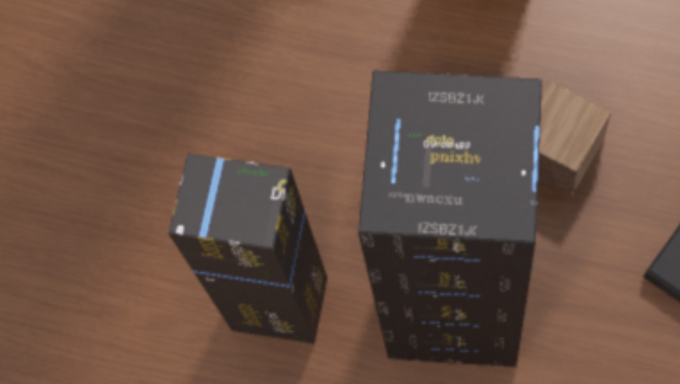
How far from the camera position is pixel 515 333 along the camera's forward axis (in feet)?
2.244

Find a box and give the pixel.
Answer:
[250,246]

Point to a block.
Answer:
[568,136]

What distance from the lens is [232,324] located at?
75.9 cm

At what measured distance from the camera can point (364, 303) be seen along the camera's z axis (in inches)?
30.52

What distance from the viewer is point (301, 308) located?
27.74 inches

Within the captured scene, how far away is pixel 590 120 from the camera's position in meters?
0.757
